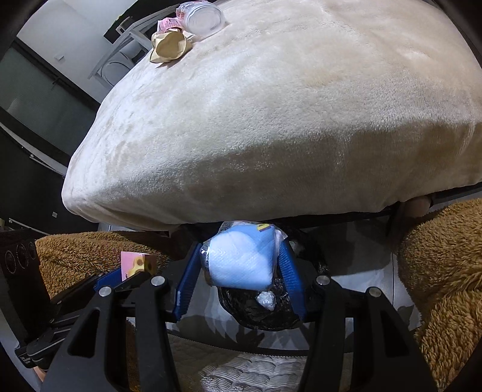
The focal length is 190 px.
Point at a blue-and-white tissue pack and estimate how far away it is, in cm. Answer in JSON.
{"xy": [240, 257], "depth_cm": 10.8}
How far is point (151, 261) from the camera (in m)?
0.142
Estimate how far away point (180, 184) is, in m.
0.162
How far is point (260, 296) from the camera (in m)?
0.459
